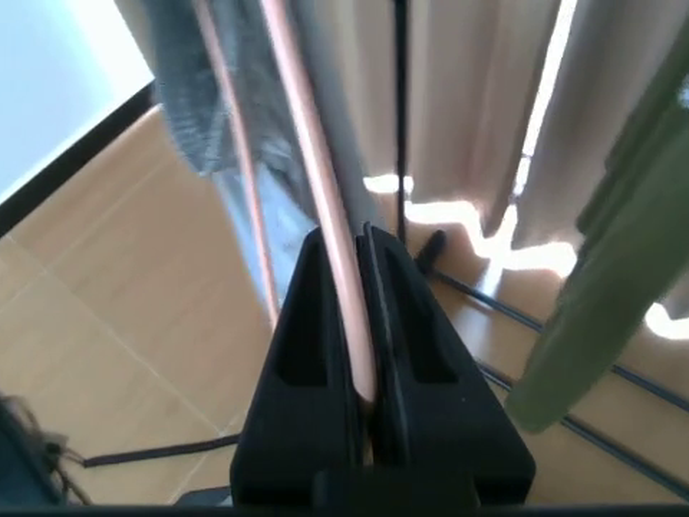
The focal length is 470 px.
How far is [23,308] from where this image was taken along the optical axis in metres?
1.372

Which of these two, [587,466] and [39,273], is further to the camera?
[39,273]

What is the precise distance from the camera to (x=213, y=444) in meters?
1.091

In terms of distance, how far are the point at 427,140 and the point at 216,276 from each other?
0.684m

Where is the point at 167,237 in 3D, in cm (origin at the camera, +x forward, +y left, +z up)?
(142.4, 55.0, 6.4)

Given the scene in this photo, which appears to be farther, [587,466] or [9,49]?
[9,49]

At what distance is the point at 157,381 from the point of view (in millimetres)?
1193

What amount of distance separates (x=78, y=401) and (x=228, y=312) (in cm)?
45.8

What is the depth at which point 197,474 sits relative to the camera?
1.063 metres

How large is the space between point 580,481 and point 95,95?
6.060 feet

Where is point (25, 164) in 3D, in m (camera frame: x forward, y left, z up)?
(1.573, 1.121, 0.330)

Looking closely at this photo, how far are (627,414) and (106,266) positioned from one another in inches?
55.49

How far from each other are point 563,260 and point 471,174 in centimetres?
30.5

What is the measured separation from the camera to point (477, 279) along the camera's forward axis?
3.788 feet

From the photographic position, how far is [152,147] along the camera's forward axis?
5.288 feet

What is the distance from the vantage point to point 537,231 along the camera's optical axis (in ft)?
3.752

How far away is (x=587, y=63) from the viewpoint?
2.439 feet

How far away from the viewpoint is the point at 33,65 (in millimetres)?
1443

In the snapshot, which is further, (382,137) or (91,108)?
(91,108)

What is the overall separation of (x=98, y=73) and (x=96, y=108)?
0.127 meters

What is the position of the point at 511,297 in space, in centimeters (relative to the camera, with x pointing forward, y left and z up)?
(112.0, -38.8, -9.3)
